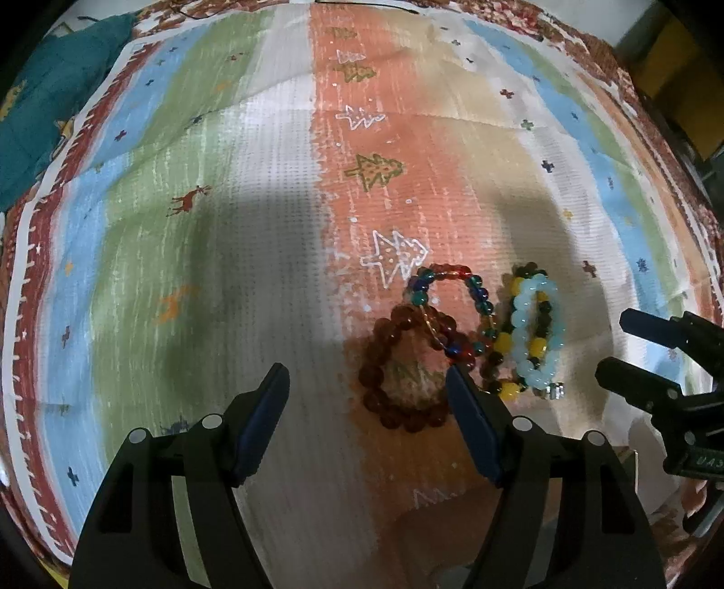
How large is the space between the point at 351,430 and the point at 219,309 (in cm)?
10.1

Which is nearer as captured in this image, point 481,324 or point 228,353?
point 228,353

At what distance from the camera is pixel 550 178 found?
8.55 inches

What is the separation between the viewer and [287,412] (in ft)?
0.44

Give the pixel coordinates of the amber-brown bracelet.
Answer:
(380, 360)

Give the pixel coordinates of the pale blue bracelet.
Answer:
(527, 326)

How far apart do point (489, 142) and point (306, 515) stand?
0.32 meters

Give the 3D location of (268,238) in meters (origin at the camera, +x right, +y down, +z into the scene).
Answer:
(-0.061, -0.038, 0.163)

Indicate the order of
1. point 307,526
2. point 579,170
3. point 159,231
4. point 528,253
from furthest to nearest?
point 579,170, point 528,253, point 159,231, point 307,526

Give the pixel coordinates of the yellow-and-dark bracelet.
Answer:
(502, 342)

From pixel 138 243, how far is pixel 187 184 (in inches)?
2.28

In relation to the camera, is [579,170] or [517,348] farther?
[579,170]

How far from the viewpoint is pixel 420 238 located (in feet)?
0.57

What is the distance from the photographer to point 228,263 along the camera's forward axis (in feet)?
0.51

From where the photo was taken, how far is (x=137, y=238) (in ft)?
0.49

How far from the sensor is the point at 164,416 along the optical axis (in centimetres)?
12.0

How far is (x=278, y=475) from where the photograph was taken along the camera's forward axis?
12.3 centimetres

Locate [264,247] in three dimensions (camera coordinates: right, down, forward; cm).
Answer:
(-6.3, -3.2, 16.2)

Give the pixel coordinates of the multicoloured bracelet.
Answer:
(475, 290)

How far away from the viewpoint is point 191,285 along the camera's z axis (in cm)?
14.7

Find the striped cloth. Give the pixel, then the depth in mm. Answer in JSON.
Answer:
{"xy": [281, 190], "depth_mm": 172}
